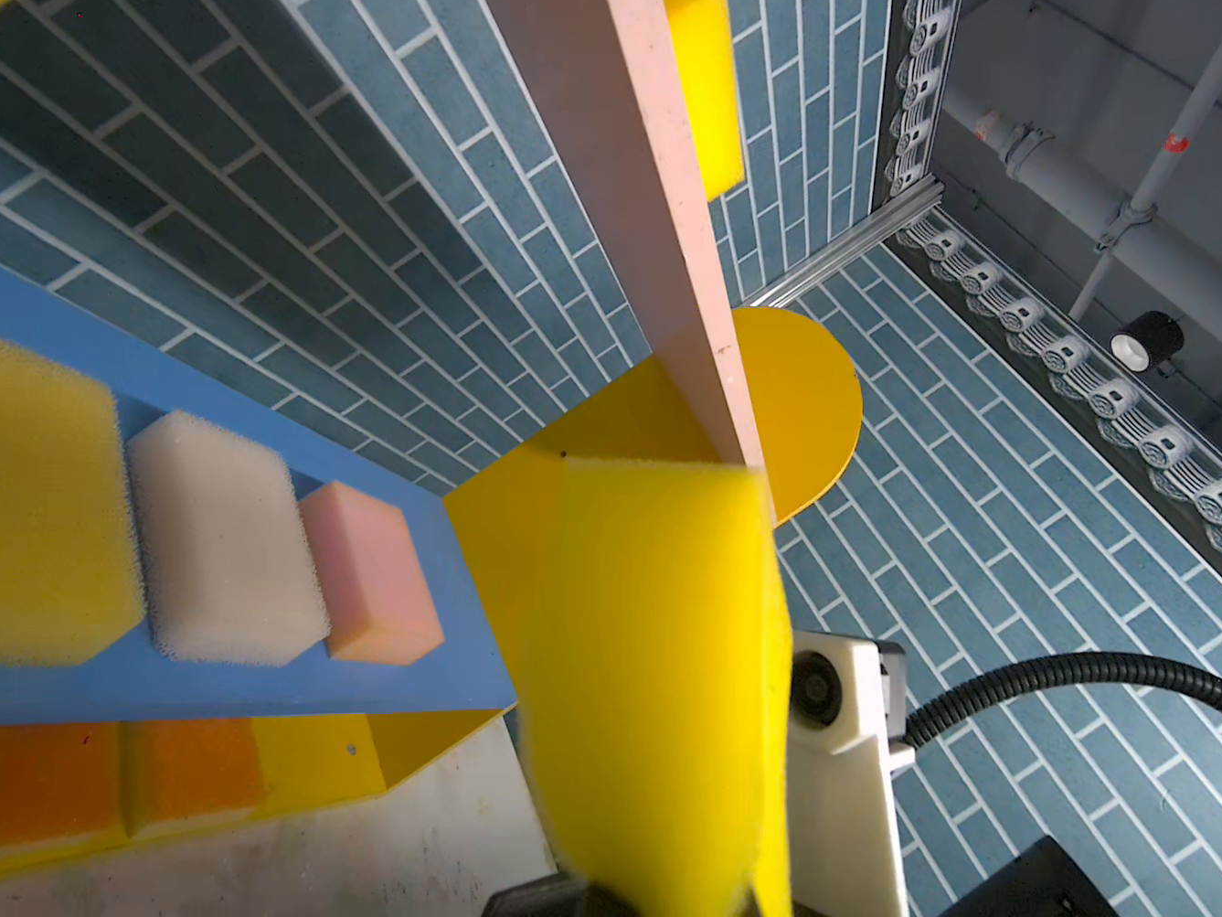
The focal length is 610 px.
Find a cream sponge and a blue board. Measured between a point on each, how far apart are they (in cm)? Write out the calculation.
Cream sponge: pixel (238, 606), depth ≈ 26.6 cm
Blue board: pixel (195, 690), depth ≈ 25.7 cm
Gap in the image plane ≈ 3.3 cm
Depth gap = 26.6 − 25.7 = 0.9 cm
Straight-line distance = √(gap in the image plane² + depth gap²) = √(3.3² + 0.9²) = 3.4 cm
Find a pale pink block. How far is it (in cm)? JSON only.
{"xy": [359, 538], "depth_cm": 37.5}
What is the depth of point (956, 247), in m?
0.987
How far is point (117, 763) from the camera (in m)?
0.328
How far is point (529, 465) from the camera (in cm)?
59.6
